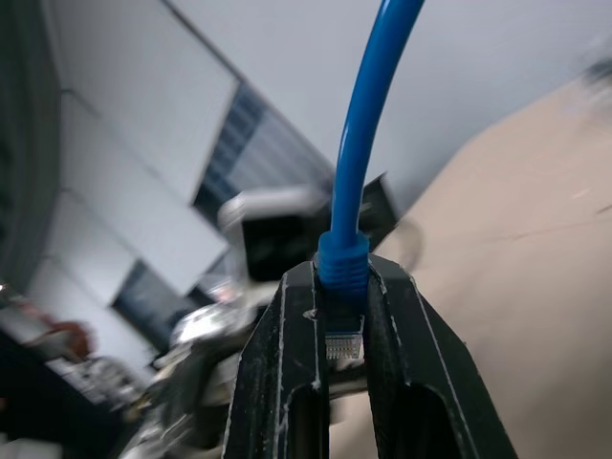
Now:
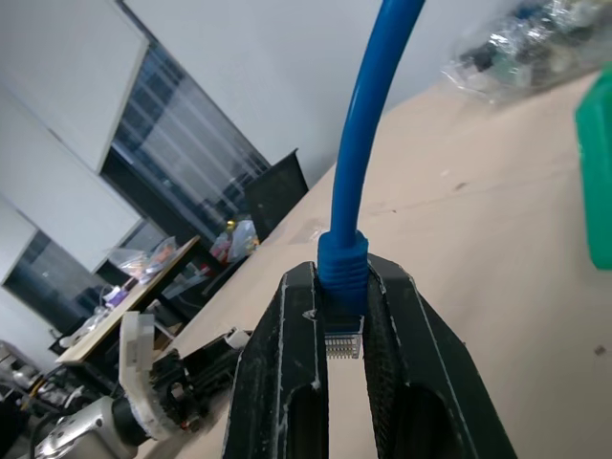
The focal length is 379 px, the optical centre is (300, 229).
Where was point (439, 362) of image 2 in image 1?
on the gripper
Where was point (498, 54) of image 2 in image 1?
out of view
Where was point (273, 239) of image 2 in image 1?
hidden
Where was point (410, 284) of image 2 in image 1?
on the gripper
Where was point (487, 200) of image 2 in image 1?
out of view
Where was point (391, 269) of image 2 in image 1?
on the gripper
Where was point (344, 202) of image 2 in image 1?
on the gripper
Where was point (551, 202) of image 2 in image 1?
out of view
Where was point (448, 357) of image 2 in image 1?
on the gripper
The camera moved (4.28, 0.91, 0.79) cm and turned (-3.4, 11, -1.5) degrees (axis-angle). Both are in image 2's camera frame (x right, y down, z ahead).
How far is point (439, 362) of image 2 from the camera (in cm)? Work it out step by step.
Match in image 1: it moves with the camera, so can't triangulate
Depth by eye ≈ 6.2 cm
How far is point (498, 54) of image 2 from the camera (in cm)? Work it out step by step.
Match in image 1: out of view, so can't triangulate
Depth by eye ≈ 36.9 cm
